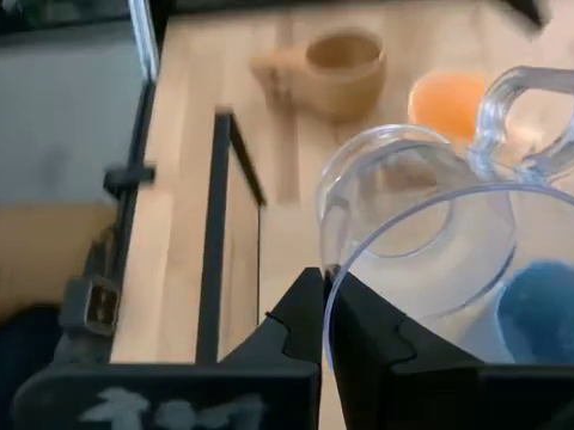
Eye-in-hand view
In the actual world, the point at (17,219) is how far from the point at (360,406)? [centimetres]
roughly 73.6 centimetres
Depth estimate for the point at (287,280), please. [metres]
Approximately 0.332 metres.
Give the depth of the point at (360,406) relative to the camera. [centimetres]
Close to 7.2 centimetres.
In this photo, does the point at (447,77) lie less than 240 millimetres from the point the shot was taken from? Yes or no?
no
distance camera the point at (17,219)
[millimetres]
I'd estimate 642 millimetres.
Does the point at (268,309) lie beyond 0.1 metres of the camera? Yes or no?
yes
